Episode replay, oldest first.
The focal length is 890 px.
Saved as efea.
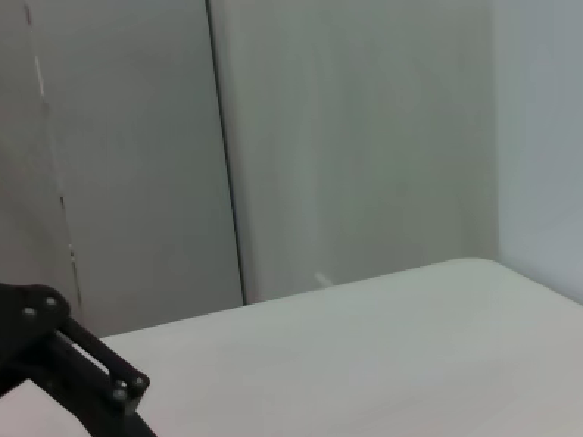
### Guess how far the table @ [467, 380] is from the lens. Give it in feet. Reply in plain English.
Looking through the camera, the table @ [467, 380] is about 1.9 feet away.

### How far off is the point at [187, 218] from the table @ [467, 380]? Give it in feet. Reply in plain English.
The segment joining the table @ [467, 380] and the point at [187, 218] has a length of 5.8 feet.

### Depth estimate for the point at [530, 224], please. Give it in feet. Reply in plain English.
From the viewpoint of this photo, the point at [530, 224] is 2.4 feet away.

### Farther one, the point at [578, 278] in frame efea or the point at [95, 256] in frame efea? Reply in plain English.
When the point at [578, 278] in frame efea and the point at [95, 256] in frame efea are compared by camera distance, the farther is the point at [95, 256] in frame efea.

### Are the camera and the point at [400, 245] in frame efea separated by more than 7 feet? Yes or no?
No

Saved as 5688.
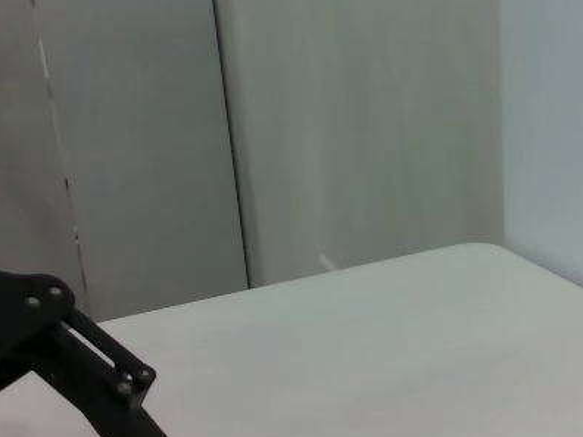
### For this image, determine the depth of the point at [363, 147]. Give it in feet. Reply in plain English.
The estimated depth of the point at [363, 147] from the camera is 4.8 feet.

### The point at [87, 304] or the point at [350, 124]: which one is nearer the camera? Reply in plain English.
Of the point at [87, 304] and the point at [350, 124], the shallower in depth is the point at [350, 124].

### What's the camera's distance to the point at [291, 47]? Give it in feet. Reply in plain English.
The point at [291, 47] sits 5.6 feet from the camera.

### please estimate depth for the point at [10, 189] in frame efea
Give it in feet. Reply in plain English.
The distance between the camera and the point at [10, 189] in frame efea comes out to 7.0 feet.

